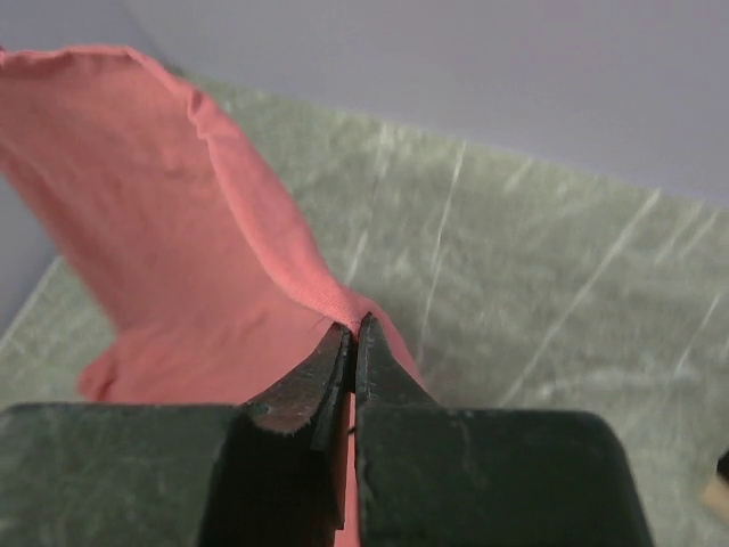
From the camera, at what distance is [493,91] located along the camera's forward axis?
0.510 m

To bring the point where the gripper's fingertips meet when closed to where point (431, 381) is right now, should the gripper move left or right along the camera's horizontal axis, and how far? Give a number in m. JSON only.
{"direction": "right", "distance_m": 0.071}

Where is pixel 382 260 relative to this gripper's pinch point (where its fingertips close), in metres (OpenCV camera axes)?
(0.016, -0.033, 0.429)

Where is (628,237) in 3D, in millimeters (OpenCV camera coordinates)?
(295, -40, 515)

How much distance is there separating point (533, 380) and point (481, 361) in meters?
0.059

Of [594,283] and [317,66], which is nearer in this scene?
[594,283]

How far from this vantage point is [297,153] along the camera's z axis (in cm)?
67.1

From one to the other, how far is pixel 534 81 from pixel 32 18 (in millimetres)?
683

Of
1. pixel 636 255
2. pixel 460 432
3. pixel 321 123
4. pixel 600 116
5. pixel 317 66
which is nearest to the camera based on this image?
pixel 460 432

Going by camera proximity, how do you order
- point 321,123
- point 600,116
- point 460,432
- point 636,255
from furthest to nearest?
point 321,123, point 636,255, point 600,116, point 460,432

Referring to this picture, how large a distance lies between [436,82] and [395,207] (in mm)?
162

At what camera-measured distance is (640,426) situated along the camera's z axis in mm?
448

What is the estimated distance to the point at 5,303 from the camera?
0.702m

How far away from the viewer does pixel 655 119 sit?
1.444 ft

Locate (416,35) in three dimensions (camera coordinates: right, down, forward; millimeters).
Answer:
(47, -258, 488)

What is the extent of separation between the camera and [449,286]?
546 mm

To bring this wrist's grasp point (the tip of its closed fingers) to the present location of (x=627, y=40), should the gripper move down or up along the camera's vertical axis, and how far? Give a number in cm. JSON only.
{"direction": "up", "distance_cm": 21.8}

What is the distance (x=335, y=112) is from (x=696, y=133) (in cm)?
46.2

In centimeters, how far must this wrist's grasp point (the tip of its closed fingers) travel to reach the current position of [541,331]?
40.6

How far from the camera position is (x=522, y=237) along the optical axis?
545mm

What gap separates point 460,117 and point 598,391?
364mm

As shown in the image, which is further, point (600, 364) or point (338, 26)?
point (338, 26)

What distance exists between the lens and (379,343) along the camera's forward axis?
0.116 m

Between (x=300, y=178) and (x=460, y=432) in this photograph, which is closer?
(x=460, y=432)

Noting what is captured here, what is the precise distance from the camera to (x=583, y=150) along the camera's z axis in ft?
1.735

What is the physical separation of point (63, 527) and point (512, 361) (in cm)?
50.8

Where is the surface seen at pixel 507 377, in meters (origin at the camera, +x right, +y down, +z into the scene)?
(0.148, 0.117, 0.494)
